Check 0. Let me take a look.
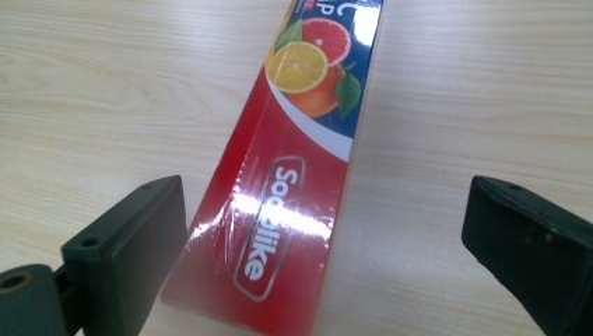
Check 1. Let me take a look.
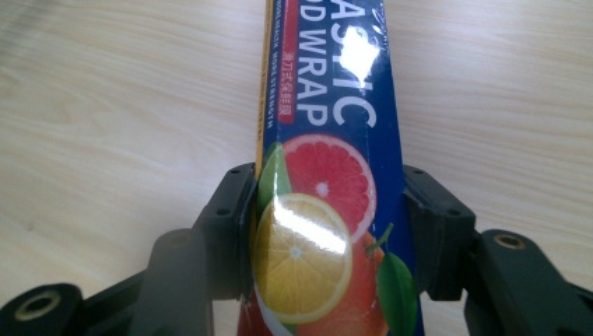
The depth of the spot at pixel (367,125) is 8.7 cm.
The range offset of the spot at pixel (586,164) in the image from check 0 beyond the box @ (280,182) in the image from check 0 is 4.8 cm.
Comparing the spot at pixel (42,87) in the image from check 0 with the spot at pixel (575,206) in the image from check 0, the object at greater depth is the spot at pixel (42,87) in the image from check 0.
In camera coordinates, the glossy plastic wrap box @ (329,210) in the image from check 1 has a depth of 7.7 cm.
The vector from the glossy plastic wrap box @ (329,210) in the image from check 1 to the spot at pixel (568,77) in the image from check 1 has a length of 26.1 cm.
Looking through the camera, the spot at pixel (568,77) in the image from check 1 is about 22.8 cm away.
